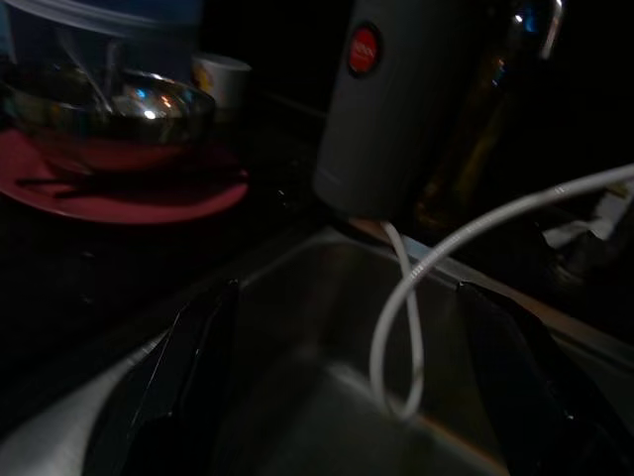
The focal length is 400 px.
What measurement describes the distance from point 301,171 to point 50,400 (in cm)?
35.4

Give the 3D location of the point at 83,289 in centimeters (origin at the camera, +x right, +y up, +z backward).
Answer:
(-14.3, -3.6, -24.2)

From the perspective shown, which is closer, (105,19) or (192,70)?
(105,19)

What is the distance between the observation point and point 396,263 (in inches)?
16.86

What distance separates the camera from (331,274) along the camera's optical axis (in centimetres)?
43.1

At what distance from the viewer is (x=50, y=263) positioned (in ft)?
0.826

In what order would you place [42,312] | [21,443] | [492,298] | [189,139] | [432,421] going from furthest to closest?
[432,421]
[189,139]
[42,312]
[21,443]
[492,298]

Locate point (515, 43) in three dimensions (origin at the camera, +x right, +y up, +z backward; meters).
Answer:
(0.178, 0.169, -0.361)

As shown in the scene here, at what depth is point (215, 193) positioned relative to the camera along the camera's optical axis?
1.207ft

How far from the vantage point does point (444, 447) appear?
441mm

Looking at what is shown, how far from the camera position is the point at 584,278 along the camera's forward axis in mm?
411

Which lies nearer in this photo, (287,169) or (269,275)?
(269,275)

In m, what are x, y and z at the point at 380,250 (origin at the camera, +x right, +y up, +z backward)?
(0.068, -0.022, -0.434)

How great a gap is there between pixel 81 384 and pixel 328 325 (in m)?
0.284

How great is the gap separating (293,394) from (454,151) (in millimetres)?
314

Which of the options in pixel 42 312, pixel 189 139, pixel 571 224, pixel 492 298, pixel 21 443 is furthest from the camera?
pixel 571 224

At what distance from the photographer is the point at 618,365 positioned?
36.0 centimetres

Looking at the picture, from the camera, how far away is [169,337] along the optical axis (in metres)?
0.079

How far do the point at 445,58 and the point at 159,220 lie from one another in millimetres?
268

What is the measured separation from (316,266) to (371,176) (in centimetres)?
10.9

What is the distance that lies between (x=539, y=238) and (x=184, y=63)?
19.82 inches

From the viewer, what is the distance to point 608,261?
0.363 metres

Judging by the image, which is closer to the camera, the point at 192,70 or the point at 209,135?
the point at 209,135
